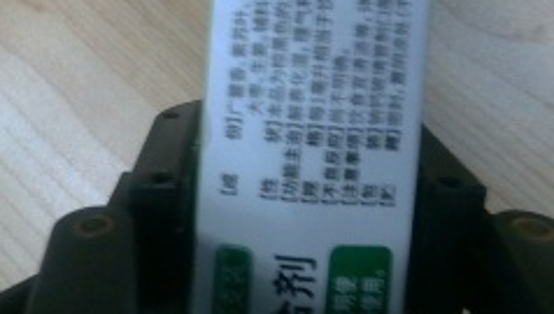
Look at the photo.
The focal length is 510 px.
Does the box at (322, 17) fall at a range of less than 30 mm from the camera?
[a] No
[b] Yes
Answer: a
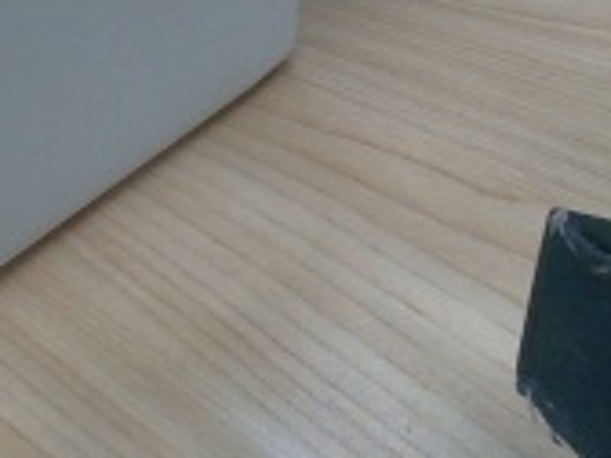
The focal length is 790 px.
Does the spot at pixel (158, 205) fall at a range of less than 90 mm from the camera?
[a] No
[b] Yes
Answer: a
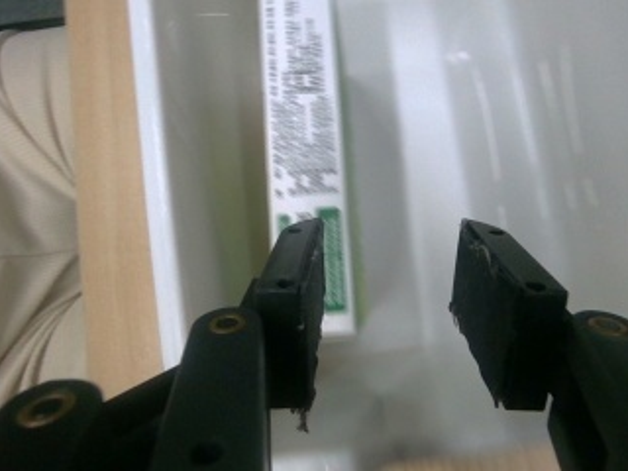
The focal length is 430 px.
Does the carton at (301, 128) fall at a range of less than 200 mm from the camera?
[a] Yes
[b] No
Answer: a
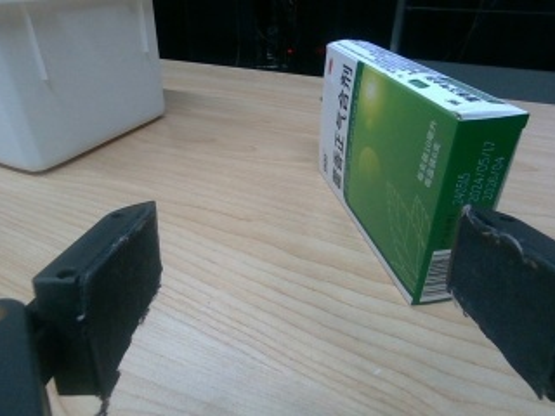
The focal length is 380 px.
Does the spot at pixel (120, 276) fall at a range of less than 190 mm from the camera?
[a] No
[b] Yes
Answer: b
